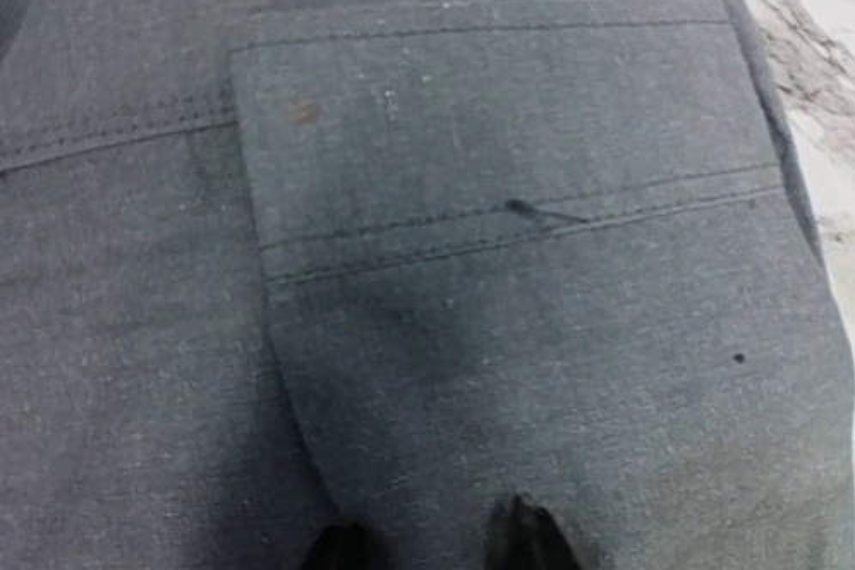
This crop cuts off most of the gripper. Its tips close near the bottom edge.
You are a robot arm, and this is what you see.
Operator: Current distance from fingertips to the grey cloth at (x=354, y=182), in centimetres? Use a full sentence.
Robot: Measured at the fingertips, my distance to the grey cloth is 6.5 cm.
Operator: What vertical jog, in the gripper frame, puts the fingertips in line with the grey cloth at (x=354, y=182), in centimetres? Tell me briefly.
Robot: Go 5.4 cm up.
